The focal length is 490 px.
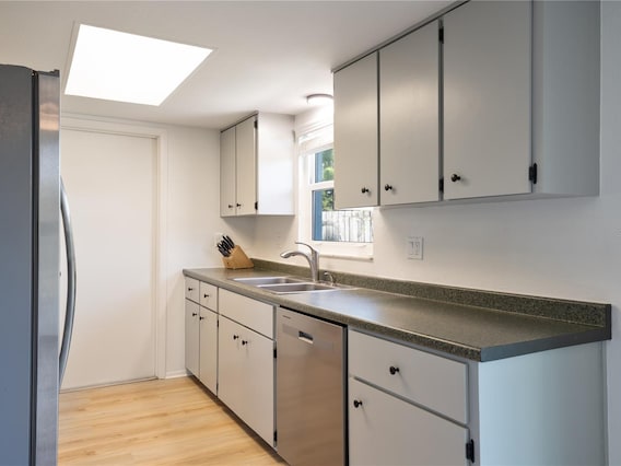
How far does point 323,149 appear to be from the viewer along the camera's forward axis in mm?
3315

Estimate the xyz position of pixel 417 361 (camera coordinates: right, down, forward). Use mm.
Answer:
(338, 407, 1544)

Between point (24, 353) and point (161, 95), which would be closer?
point (24, 353)

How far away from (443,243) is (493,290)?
35cm

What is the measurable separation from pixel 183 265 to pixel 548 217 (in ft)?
9.84

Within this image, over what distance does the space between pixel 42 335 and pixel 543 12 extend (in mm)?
1784

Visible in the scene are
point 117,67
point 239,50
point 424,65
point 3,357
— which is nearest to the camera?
point 3,357

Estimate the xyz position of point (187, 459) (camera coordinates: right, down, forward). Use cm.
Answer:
(-65, 120, 256)

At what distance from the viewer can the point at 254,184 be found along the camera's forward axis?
3563 millimetres

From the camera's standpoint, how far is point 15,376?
1.30 meters

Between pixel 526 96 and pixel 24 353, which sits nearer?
pixel 24 353

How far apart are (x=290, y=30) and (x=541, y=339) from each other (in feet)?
5.14

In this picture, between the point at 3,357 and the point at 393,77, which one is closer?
the point at 3,357

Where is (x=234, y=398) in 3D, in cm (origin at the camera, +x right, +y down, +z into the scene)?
(-47, 103, 302)

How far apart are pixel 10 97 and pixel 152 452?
6.81ft

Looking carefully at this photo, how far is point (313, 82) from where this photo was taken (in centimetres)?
284

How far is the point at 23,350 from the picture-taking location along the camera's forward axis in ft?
4.28

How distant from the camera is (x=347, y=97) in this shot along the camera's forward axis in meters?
2.45

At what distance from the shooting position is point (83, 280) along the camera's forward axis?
3771mm

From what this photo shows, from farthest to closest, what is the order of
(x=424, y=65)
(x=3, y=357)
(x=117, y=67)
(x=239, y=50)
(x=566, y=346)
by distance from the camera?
1. (x=117, y=67)
2. (x=239, y=50)
3. (x=424, y=65)
4. (x=566, y=346)
5. (x=3, y=357)

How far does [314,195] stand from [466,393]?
229 centimetres

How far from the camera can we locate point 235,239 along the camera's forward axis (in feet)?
14.1

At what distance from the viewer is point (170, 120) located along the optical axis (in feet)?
12.7
